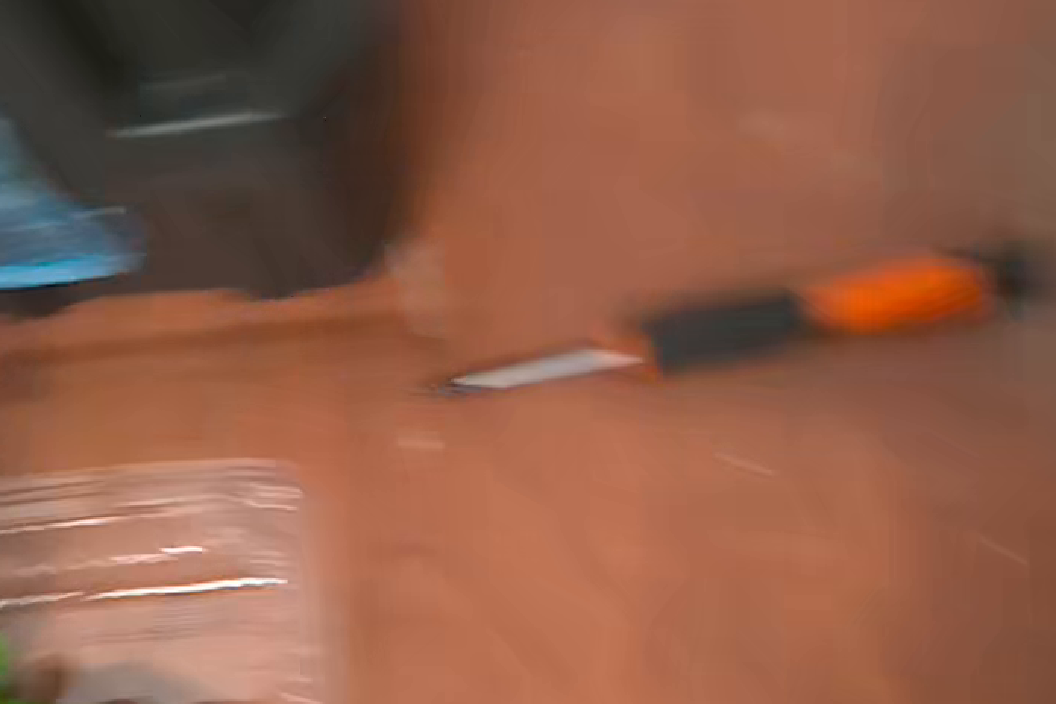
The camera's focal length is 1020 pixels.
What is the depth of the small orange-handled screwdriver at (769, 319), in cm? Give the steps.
Actual size ≈ 13.6 cm
Edge pixels: (456, 375), (1039, 271)
Size in the image = √((1039 - 456)² + (375 - 271)²) = 592 px
Distance = focal length × actual size / size in the image = 1020 × 13.6 / 592 = 23.4 cm
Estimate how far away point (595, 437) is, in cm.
24.5
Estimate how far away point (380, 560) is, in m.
0.247
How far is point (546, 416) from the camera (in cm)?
24.8
